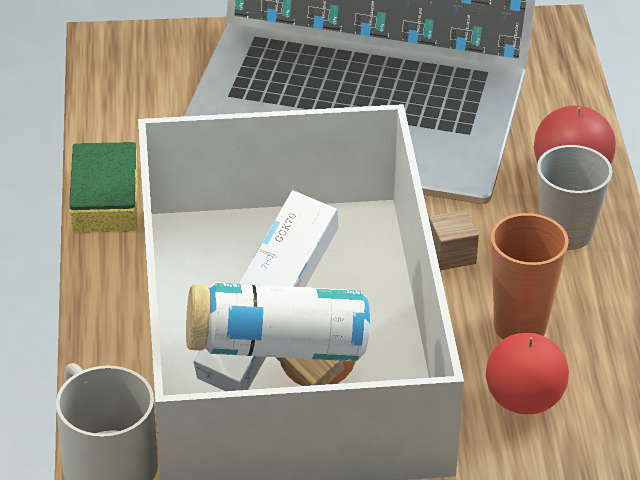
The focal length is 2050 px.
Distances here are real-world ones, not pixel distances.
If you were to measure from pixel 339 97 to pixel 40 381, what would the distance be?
1.061 m

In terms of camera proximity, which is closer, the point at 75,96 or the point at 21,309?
the point at 75,96

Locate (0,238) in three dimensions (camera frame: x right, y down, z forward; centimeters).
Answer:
(-51.8, -0.2, 332.4)

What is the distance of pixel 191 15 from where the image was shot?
3.791m

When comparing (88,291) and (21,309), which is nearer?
(88,291)

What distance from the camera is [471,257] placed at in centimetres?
200.9

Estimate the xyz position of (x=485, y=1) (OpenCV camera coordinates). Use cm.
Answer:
(17.9, -25.8, 222.1)

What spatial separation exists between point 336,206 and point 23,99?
5.344 feet

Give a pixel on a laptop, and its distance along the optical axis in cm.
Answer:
[381,64], 223.7 cm

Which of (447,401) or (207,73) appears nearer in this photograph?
(447,401)

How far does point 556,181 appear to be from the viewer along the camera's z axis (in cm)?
204.2

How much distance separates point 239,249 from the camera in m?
2.024

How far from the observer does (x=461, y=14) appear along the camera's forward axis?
223.1cm

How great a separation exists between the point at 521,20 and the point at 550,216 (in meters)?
0.300

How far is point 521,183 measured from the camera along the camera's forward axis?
6.921 feet

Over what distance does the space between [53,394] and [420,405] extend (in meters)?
1.410

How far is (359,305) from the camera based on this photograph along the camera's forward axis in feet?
5.793

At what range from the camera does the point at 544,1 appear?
12.592 ft

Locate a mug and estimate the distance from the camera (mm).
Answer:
(103, 413), 1824 mm
